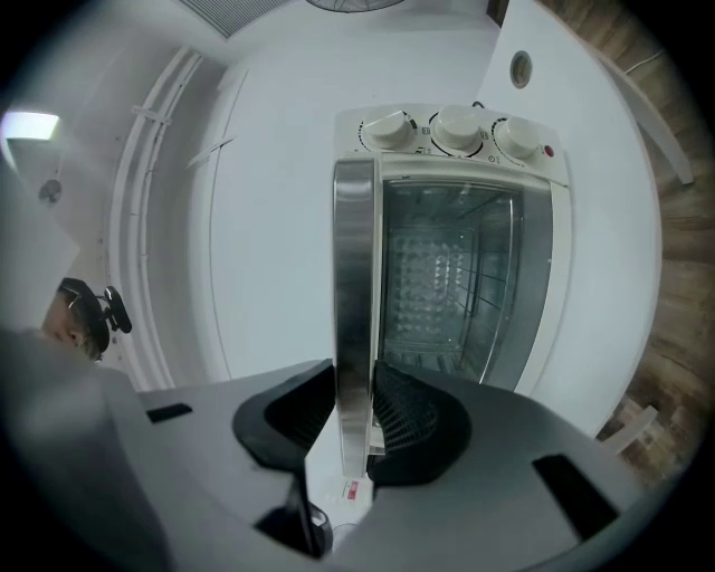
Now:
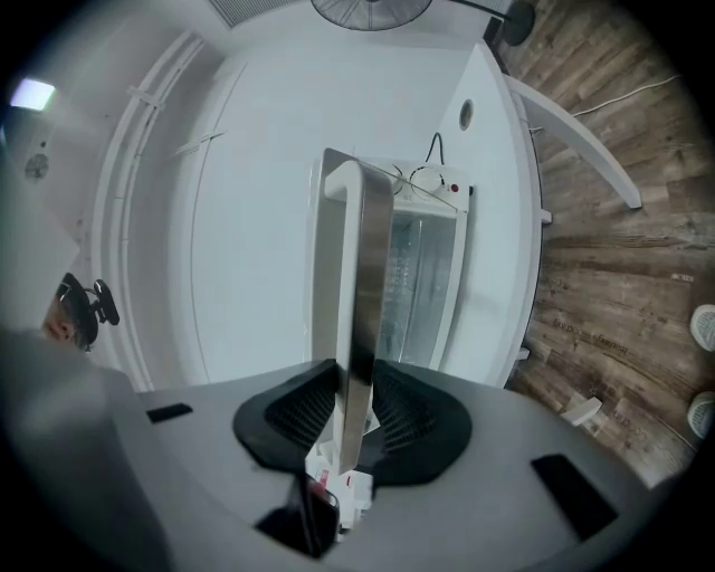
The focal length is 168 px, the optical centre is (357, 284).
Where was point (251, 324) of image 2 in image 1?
[276, 336]
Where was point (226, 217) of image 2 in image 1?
[242, 224]
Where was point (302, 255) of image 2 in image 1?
[326, 259]
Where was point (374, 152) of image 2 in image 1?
hidden
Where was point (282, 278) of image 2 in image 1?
[305, 286]
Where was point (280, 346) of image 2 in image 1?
[308, 359]
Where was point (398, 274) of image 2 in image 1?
[448, 276]
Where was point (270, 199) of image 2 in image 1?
[287, 200]
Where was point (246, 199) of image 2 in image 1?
[261, 203]
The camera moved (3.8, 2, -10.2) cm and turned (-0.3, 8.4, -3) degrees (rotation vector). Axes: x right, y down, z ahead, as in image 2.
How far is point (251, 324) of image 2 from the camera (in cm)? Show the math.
Same point in image 1: (276, 336)
Lens distortion: too large to triangulate
Estimated depth ~ 88.3 cm
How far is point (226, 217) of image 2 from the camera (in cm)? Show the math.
Same point in image 1: (242, 224)
Lens distortion: too large to triangulate
Estimated depth ~ 80.3 cm
